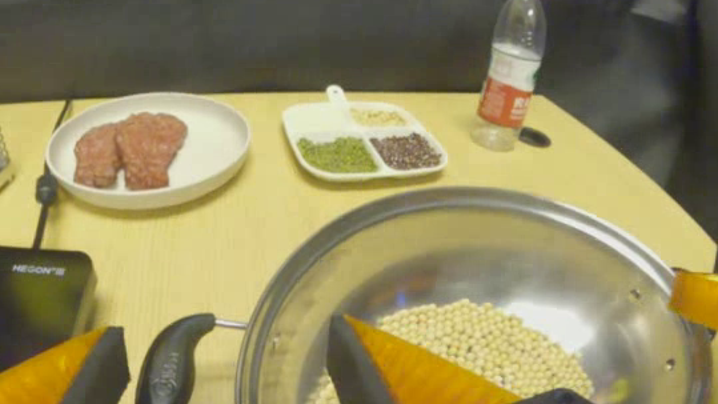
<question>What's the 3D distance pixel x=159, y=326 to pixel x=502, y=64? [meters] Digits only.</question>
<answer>0.440</answer>
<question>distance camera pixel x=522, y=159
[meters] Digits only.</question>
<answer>0.496</answer>
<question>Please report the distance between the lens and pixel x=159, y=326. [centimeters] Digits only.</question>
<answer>24.7</answer>
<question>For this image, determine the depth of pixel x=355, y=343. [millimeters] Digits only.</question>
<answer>146</answer>
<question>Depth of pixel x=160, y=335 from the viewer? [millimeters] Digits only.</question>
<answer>161</answer>
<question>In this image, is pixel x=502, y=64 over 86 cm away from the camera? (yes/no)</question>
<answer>no</answer>
